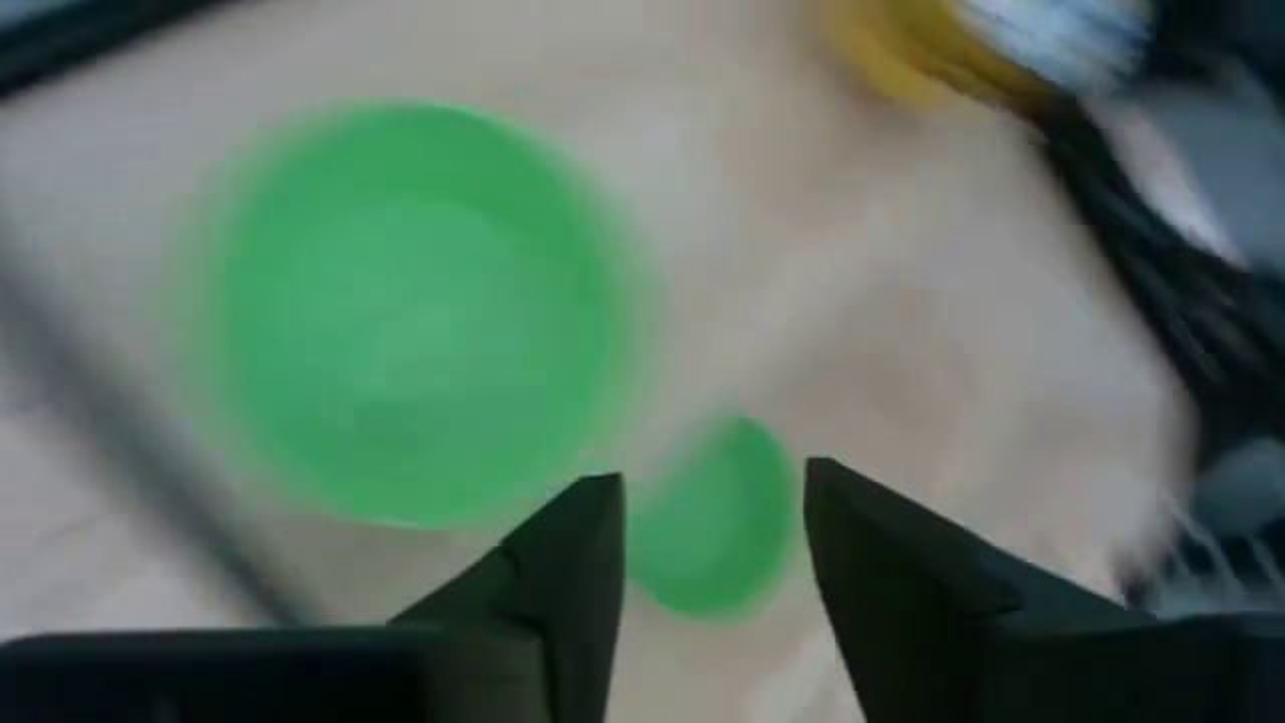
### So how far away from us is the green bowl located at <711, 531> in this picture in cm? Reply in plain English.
From the lens, the green bowl located at <711, 531> is about 40.3 cm away.

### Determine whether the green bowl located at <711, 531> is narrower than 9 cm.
no

